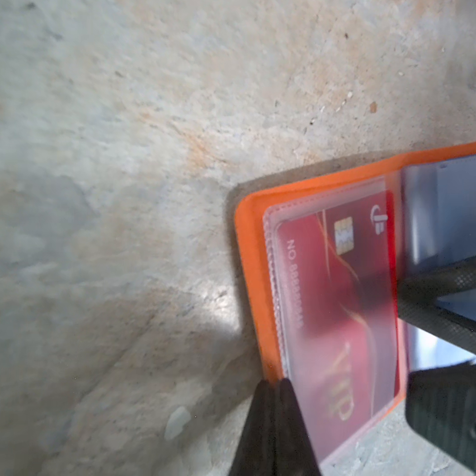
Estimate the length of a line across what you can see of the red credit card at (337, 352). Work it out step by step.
True size ≈ 8.4 cm
Endpoints: (333, 207), (341, 444)
Apparent size = √((341 − 333)² + (444 − 207)²) = 237 px
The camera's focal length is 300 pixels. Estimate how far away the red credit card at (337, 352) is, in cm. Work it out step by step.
Distance from the camera = focal length × true size ÷ apparent size = 300 × 8.4 ÷ 237 = 10.6 cm
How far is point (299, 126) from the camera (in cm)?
9.7
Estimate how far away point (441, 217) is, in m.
0.119
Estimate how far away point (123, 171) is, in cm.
7.5
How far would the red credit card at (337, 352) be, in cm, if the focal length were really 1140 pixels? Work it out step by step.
Distance from the camera = focal length × true size ÷ apparent size = 1140 × 8.4 ÷ 237 = 40.4 cm
